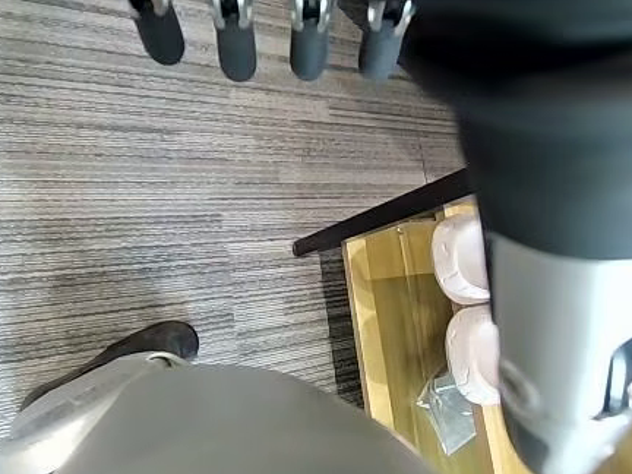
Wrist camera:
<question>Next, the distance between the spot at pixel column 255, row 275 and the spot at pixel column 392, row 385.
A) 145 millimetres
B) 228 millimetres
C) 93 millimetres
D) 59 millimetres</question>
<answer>B</answer>
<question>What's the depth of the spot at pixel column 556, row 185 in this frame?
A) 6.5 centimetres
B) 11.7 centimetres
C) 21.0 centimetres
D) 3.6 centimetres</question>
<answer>A</answer>
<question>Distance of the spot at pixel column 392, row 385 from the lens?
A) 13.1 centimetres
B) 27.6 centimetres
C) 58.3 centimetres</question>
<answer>C</answer>
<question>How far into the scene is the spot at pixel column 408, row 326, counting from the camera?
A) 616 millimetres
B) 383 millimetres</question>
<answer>A</answer>
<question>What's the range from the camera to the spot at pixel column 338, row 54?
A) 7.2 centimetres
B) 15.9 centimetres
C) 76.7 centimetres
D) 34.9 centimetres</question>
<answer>C</answer>
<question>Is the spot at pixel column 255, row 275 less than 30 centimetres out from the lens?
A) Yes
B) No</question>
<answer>B</answer>
